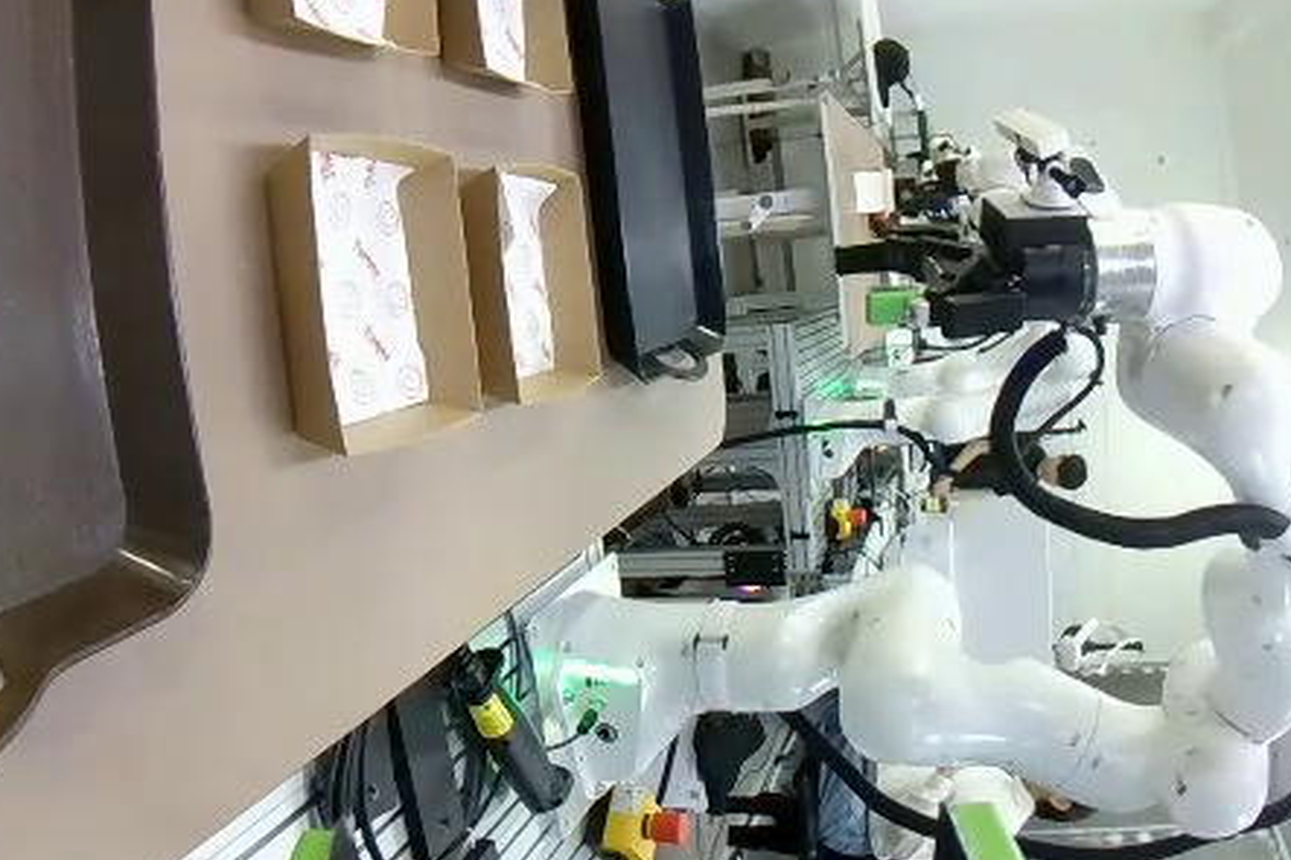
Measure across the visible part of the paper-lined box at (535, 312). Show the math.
Actual span ≈ 15.7 cm
Edge pixels: (518, 167), (546, 399)
Span in the image = sqrt((546 - 518)^2 + (399 - 167)^2) = 234 px
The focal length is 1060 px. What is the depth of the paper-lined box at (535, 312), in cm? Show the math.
Distance = focal length * actual span / span in the image = 1060 * 15.7 / 234 = 71.1 cm
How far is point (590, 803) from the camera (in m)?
1.115
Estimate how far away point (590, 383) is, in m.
0.745
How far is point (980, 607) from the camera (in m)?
2.639
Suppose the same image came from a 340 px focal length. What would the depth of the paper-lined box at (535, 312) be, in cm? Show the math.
Distance = focal length * actual span / span in the image = 340 * 15.7 / 234 = 22.8 cm
